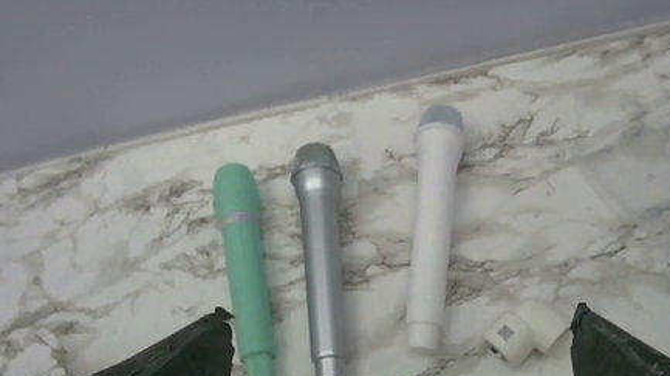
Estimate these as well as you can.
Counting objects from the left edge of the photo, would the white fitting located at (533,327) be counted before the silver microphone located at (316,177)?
No
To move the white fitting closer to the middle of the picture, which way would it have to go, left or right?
Left
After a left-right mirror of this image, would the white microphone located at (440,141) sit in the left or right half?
Left
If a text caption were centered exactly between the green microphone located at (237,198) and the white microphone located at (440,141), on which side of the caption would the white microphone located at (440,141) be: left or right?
Right
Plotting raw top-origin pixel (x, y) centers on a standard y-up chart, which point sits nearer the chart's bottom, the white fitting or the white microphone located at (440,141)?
The white microphone
